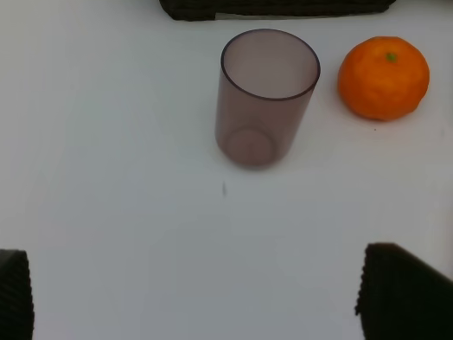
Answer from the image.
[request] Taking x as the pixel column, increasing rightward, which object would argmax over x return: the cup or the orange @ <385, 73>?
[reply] the orange
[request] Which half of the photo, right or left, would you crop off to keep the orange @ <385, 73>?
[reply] left
